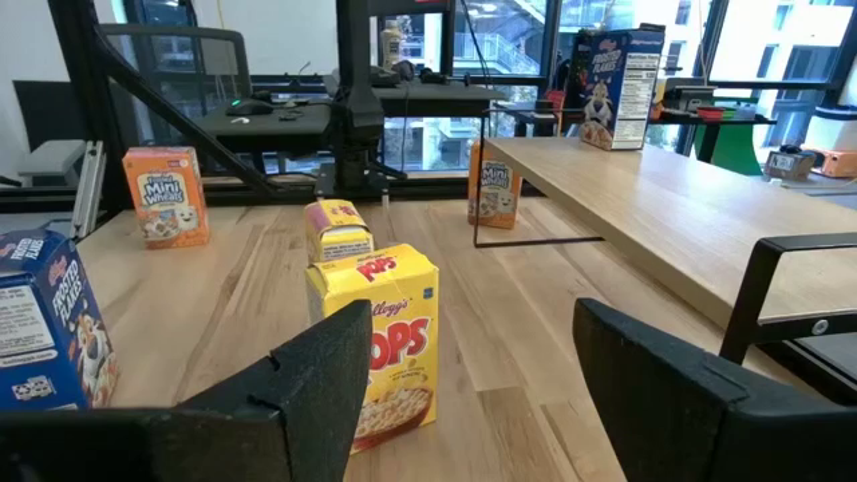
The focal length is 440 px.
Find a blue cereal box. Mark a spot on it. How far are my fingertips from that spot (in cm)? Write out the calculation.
Where the fingertips would meet: pixel (479, 315), depth ≈ 10.9 cm
Blue cereal box: pixel (623, 64), depth ≈ 44.3 cm
Ahead = object depth − fingertip depth = 44.3 − 10.9 = 33.4 cm
Right of the fingertips ≈ 18.0 cm
Down from the fingertips ≈ -19.9 cm
Total distance = √(ahead² + right² + down²) = √(33.4² + 18.0² + (-19.9)²) = 42.8 cm
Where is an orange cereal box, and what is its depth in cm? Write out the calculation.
Position in the image: (162, 168)
Edge pixels: (158, 147), (175, 246)
Apparent size = √((175 − 158)² + (246 − 147)²) = 100 px
Real size ≈ 12.7 cm
Depth = focal length × real size ÷ apparent size = 440 × 12.7 ÷ 100 = 55.9 cm
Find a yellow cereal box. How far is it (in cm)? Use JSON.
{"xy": [388, 276], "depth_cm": 25.3}
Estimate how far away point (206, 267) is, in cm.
52.0
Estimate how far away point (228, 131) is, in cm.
99.8
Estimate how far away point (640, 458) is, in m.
0.077
